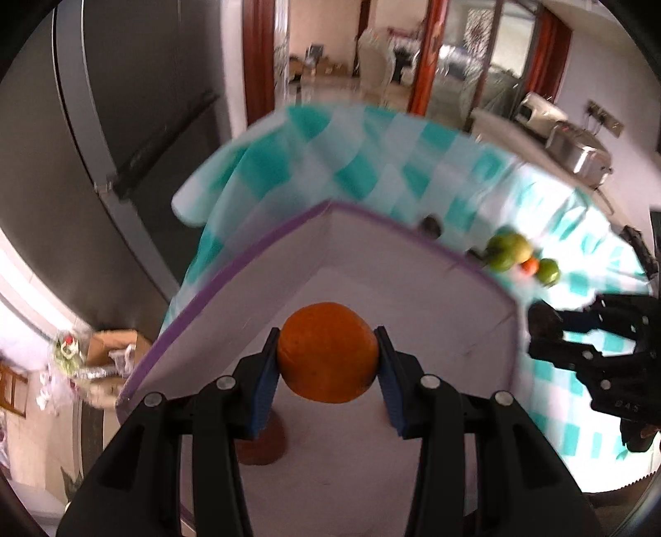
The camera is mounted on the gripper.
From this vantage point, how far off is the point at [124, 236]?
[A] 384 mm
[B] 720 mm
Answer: [A]
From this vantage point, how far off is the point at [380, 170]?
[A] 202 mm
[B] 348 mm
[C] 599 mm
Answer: [B]
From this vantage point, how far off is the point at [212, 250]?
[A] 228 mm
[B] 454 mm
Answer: [A]
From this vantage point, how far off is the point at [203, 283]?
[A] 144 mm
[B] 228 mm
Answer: [B]
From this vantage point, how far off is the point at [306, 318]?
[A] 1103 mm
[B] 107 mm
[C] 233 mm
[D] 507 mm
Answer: [B]
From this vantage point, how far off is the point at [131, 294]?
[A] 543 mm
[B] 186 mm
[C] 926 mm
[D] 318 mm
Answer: [A]
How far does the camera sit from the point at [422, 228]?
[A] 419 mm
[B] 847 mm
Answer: [A]
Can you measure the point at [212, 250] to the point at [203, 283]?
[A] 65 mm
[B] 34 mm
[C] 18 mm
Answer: [B]
